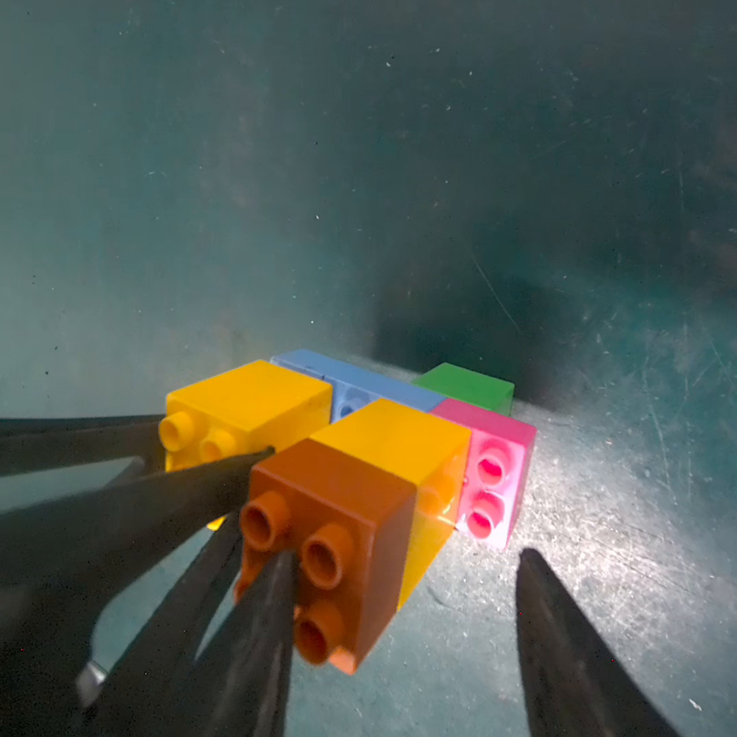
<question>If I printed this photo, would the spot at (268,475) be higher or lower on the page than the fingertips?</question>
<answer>higher</answer>
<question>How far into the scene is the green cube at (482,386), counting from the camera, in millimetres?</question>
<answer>161</answer>
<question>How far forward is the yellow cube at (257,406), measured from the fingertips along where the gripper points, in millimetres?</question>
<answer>34</answer>
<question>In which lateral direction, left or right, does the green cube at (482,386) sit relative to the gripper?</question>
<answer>right</answer>
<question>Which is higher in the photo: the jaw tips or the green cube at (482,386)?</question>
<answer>the green cube at (482,386)</answer>
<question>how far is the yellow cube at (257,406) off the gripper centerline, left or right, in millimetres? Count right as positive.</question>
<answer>-35</answer>
